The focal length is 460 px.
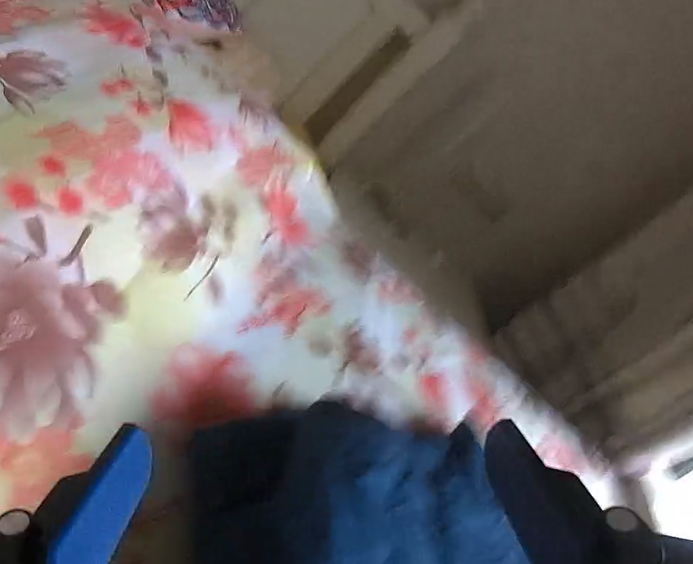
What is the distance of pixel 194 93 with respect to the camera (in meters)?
0.32

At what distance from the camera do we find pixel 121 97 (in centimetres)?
24.6

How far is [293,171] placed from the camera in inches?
16.94

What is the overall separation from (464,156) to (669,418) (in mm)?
779

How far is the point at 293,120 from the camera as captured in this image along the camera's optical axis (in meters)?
1.08

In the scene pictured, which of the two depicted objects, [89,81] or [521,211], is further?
[521,211]

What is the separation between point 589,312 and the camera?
3.236 ft

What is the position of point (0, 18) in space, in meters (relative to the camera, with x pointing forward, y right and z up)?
(0.200, -0.224, 0.182)

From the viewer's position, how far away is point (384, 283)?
1.559ft

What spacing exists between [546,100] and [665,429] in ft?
2.66

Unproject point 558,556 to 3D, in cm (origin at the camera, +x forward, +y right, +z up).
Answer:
(6.9, 4.1, -5.1)

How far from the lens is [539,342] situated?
1.03 metres

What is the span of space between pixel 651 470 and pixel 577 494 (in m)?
0.84

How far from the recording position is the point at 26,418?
126mm

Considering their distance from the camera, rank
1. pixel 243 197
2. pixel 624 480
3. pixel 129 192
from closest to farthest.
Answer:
pixel 129 192 → pixel 243 197 → pixel 624 480

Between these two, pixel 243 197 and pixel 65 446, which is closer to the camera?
pixel 65 446

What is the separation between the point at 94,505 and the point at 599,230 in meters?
1.37

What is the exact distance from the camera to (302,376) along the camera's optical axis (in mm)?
294

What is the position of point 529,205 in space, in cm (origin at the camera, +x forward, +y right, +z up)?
(117.0, 50.1, 21.2)

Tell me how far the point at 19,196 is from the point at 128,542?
0.15m

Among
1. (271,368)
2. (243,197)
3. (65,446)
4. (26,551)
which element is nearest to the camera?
(26,551)

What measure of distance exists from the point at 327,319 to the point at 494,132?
0.92 meters

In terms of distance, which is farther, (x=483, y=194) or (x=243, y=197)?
(x=483, y=194)
